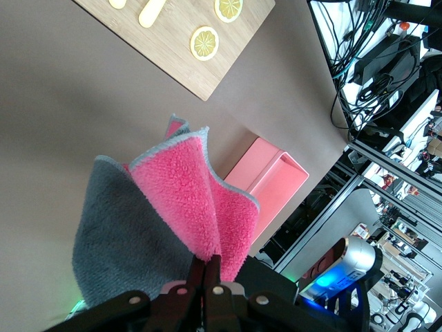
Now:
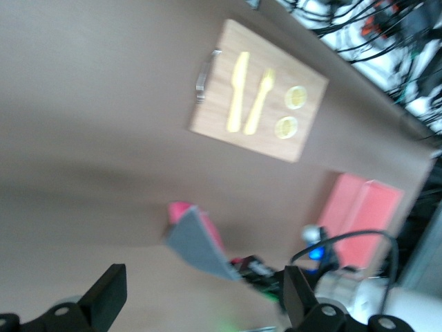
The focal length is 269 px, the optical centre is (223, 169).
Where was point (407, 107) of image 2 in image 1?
[342, 89]
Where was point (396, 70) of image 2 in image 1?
[344, 39]
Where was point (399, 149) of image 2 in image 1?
[320, 131]
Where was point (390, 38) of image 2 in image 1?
out of view
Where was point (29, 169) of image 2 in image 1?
out of view
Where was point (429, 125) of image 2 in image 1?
[354, 117]
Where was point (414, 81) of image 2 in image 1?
[356, 59]
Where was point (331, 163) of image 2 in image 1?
[249, 120]
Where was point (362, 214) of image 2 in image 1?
[266, 188]
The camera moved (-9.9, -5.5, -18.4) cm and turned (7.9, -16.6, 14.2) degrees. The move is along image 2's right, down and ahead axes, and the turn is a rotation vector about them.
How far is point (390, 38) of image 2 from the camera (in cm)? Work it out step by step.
Same point in image 1: out of view, so can't triangulate
Estimated depth ≈ 80.3 cm
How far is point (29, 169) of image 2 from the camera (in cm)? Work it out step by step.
Same point in image 1: out of view, so can't triangulate
Estimated depth ≈ 45.8 cm
